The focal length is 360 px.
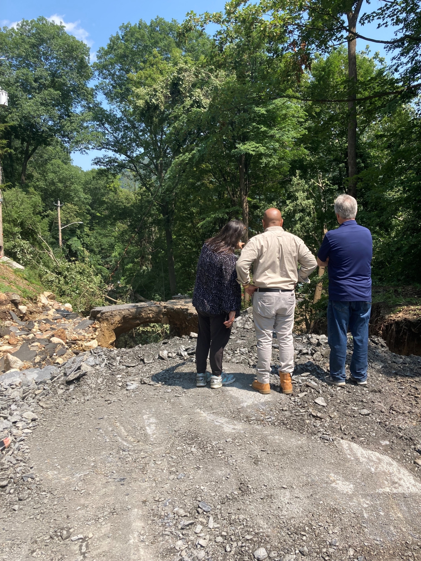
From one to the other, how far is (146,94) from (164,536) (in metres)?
22.9

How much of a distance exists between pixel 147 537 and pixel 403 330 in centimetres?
626

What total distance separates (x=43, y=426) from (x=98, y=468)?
3.90 ft

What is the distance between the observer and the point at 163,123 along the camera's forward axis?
22.4 m

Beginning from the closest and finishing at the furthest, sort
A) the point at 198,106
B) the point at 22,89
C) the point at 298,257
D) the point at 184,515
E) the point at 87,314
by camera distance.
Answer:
the point at 184,515, the point at 298,257, the point at 87,314, the point at 198,106, the point at 22,89

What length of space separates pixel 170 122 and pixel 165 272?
1044cm

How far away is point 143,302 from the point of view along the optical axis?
11883 millimetres

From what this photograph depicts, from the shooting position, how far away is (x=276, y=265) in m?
3.83

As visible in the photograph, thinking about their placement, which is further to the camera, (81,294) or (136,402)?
(81,294)

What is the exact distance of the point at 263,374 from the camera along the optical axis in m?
4.04

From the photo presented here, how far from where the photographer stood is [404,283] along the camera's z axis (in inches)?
363

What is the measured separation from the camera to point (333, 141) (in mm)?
15836

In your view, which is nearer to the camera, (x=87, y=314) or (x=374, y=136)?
(x=374, y=136)

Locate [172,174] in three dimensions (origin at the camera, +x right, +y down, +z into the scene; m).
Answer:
(-2.05, -5.78, 19.31)

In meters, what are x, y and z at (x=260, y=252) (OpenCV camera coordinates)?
(0.55, -0.30, 3.85)

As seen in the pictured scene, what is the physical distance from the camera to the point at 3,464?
3.16 metres

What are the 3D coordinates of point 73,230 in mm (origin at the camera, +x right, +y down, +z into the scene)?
(-11160, -4070, 28891)

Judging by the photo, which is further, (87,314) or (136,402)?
(87,314)

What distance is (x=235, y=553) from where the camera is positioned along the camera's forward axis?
2.20 meters

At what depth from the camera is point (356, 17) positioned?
10672 mm

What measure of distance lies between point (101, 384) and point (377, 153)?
14555 millimetres

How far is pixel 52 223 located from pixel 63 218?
34.8 inches

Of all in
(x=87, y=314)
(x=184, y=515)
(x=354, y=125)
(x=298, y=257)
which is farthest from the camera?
(x=87, y=314)
